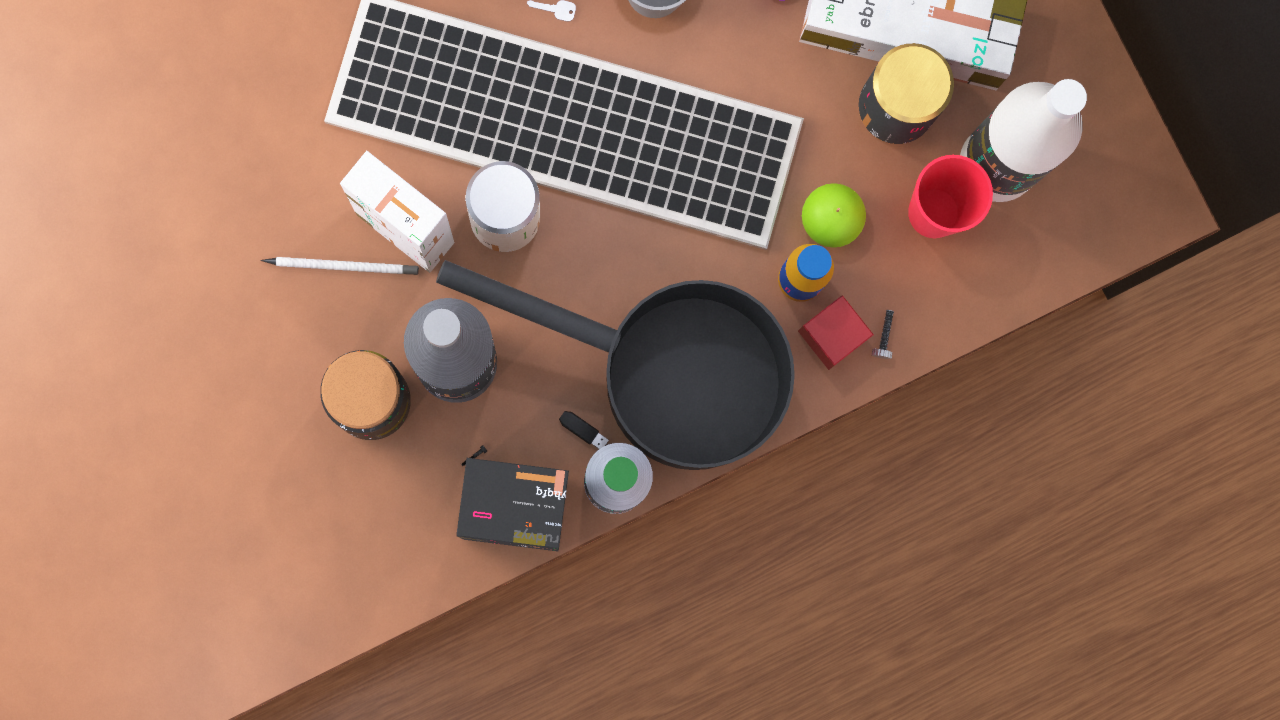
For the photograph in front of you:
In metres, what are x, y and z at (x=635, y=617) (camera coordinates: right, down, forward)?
(-0.005, 0.309, 2.788)

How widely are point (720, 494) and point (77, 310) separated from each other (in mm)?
912

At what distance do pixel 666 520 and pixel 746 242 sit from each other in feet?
2.244

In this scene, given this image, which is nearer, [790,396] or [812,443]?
[790,396]

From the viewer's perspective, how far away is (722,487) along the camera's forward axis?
2807 millimetres

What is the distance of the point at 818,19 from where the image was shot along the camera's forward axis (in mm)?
2155

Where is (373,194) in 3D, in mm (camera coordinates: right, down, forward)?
(-231, -144, 2016)

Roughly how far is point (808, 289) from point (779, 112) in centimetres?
19.3

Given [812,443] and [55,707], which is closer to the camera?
[55,707]

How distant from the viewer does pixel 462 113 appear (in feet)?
7.190

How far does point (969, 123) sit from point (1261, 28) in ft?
1.023

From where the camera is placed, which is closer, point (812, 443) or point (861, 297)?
point (861, 297)

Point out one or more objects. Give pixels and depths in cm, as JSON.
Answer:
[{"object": "pot", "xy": [675, 365], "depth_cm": 218.6}, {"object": "bolt", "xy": [884, 338], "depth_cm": 218.7}]

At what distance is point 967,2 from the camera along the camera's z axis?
7.092 feet

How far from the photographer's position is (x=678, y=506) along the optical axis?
110.34 inches

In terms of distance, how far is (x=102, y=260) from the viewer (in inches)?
85.80

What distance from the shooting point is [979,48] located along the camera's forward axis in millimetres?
2158

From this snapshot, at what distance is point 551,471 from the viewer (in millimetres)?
2010
